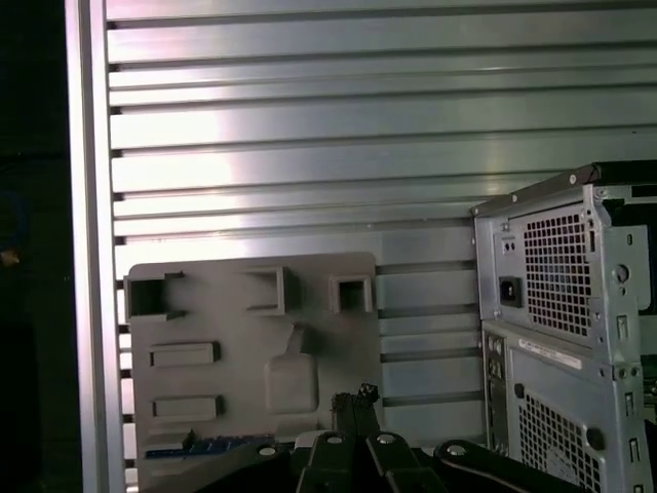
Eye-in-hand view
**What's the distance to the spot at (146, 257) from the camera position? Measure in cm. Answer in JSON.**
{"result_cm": 36.4}

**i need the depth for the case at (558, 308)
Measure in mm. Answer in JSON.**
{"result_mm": 257}

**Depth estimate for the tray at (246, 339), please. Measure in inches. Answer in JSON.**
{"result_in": 14.0}

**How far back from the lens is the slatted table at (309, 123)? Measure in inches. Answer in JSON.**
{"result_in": 14.6}

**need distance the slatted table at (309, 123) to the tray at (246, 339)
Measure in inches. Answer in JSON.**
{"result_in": 7.9}

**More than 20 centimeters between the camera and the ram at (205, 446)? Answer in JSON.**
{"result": true}

